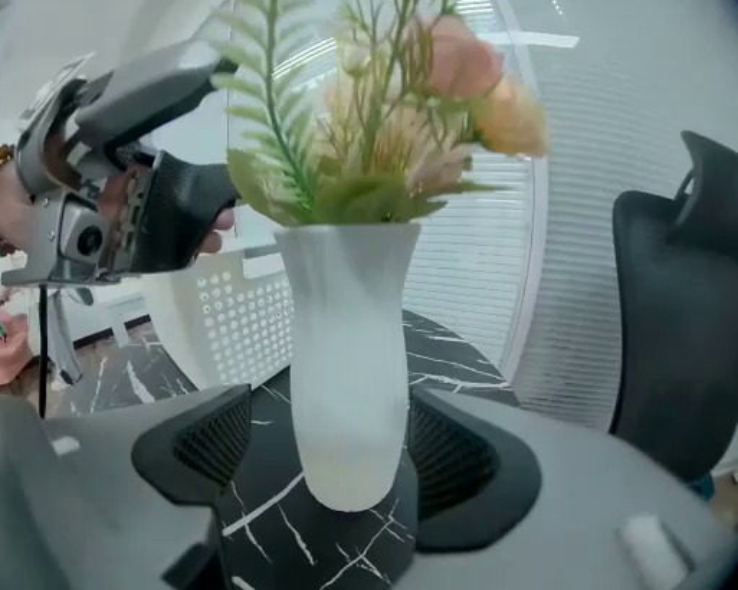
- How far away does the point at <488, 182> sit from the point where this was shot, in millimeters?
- 477 mm
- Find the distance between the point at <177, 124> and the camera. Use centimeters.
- 85.5 cm
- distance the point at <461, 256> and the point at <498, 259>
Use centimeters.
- 9.6 cm
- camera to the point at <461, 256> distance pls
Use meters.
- 0.565 m
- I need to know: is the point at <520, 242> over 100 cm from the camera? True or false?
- False
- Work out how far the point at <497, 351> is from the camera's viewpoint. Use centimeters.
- 59.2 cm
